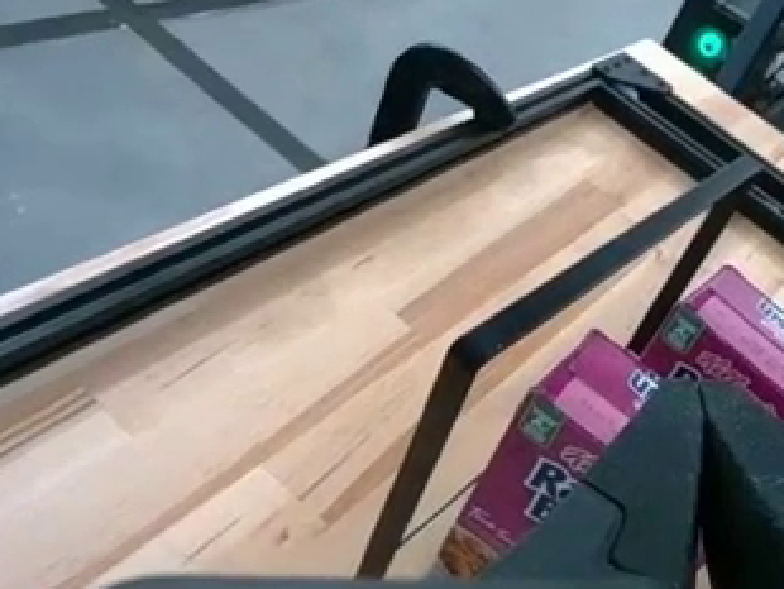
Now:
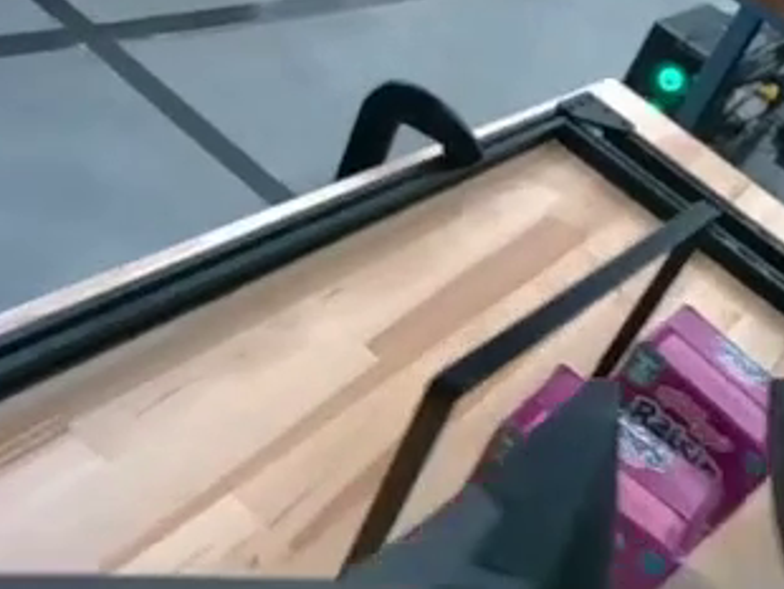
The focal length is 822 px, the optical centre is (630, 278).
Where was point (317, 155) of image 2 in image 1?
[354, 128]
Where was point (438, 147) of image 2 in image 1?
[469, 112]
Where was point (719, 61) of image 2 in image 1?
[759, 25]
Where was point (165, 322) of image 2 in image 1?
[193, 292]
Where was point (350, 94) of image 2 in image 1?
[384, 65]
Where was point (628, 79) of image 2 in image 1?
[666, 43]
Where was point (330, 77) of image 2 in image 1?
[369, 51]
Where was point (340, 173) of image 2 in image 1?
[371, 140]
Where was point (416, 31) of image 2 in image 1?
[452, 3]
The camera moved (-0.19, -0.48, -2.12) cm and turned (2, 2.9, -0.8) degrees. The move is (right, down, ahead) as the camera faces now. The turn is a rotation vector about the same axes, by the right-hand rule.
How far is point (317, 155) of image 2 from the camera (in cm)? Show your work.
Match in image 1: (354, 128)
Lens distortion: small
Corrected for the turn = (354, 128) rotated by (-2, -2.9, 0.8) degrees = (311, 151)
Parallax in x = 311 − 317 = -6 px, too small to triangulate
Estimated depth ≈ 203.8 cm
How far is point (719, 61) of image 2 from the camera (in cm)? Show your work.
Match in image 1: (759, 25)
Lens distortion: small
Corrected for the turn = (759, 25) rotated by (-2, -2.9, 0.8) degrees = (719, 59)
Parallax in y = 59 − 61 = -2 px, too small to triangulate
Estimated depth ≈ 181.8 cm
